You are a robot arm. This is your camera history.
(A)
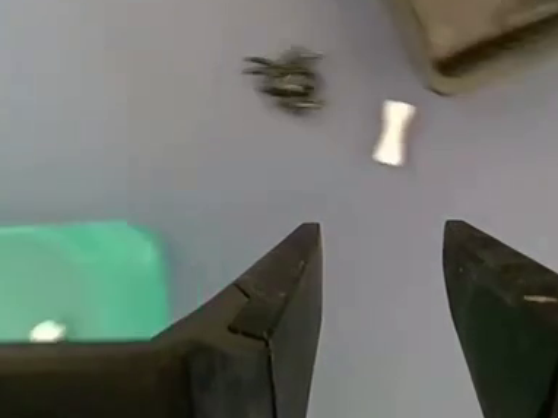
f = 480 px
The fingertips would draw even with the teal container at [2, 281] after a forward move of 7 cm.
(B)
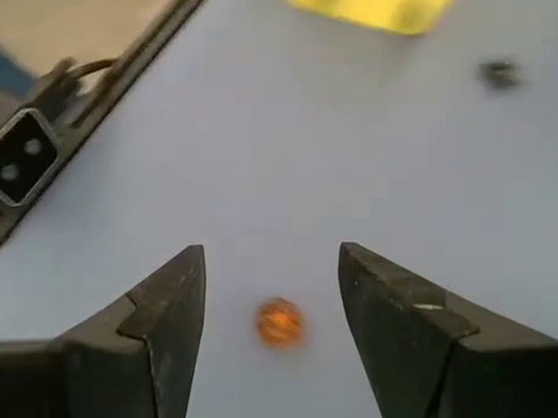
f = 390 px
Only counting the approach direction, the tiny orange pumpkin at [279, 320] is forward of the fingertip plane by 7 cm.
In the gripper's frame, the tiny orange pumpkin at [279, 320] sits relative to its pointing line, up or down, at 7 cm down.
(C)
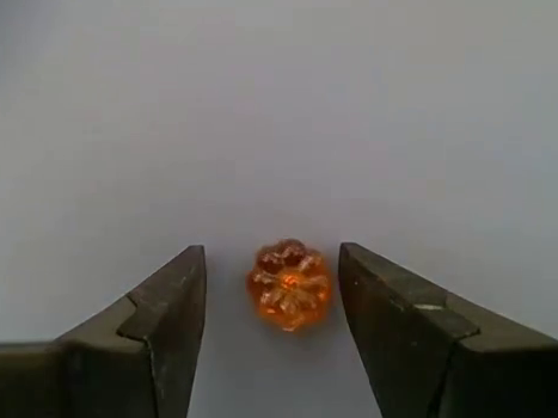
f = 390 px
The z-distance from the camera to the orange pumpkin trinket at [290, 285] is 10 cm.
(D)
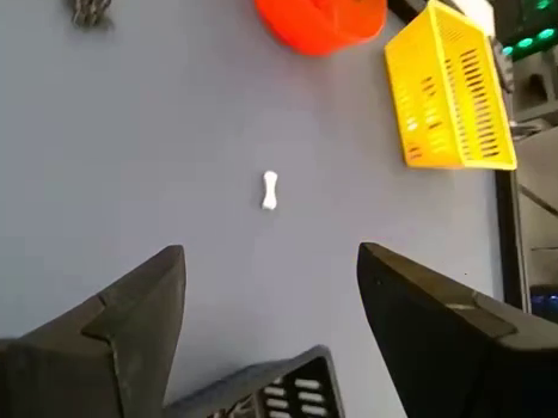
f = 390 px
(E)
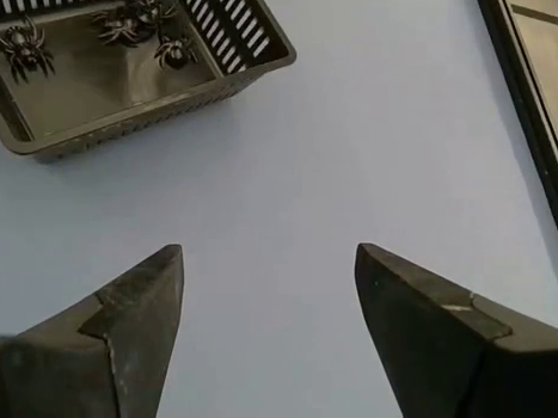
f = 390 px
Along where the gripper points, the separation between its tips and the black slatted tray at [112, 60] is 15 cm.
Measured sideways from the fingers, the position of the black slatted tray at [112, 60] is 8 cm left.
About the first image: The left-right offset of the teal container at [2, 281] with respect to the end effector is 15 cm left.
